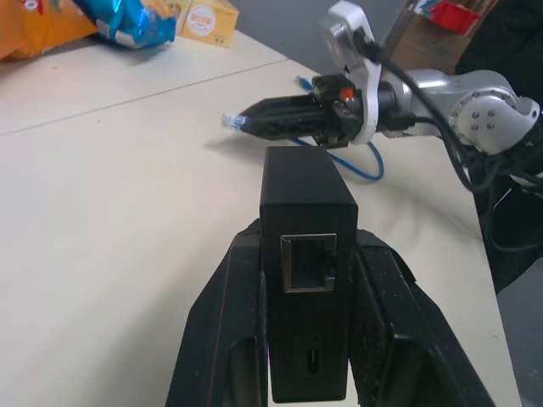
(1) Report the depth value at the spot at pixel [391, 249]. Give it in cm.
Solution: 7.9 centimetres
(2) What's the z-distance of the spot at pixel [456, 150] from the camera (cm)?
Solution: 31.4 centimetres
(3) How far from the camera would you say the spot at pixel [524, 144] is (cm)?
Solution: 30.0 centimetres
(4) Tell me the distance from the viewpoint to the spot at pixel [478, 125]. Give it in cm.
Solution: 30.5 centimetres
(5) Need the camera-distance difference: the spot at pixel [468, 80] minus the spot at pixel [294, 214]. Give it in cm.
Solution: 23.4 centimetres
(6) Looking at this photo, what's the depth of the spot at pixel [498, 136] (cm)?
Solution: 30.4 centimetres
(7) Judging from the image, how far is the spot at pixel [456, 150] from the spot at pixel [478, 125] (cm)?
Solution: 2.8 centimetres
(8) In the actual world, the spot at pixel [294, 214] is how far from the spot at pixel [524, 144] (cm)?
Solution: 32.7 centimetres
